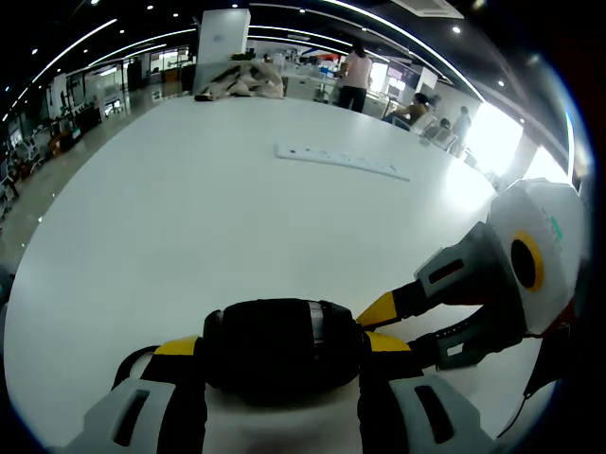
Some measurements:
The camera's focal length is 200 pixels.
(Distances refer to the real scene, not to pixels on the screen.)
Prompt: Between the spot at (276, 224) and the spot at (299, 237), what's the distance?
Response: 30 millimetres

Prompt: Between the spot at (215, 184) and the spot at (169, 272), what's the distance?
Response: 134 millimetres

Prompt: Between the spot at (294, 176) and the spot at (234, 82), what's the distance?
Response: 723 millimetres

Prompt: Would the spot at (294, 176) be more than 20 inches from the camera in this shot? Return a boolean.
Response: False

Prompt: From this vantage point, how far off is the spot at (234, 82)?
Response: 637 millimetres

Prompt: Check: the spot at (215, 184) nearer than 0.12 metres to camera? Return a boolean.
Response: False

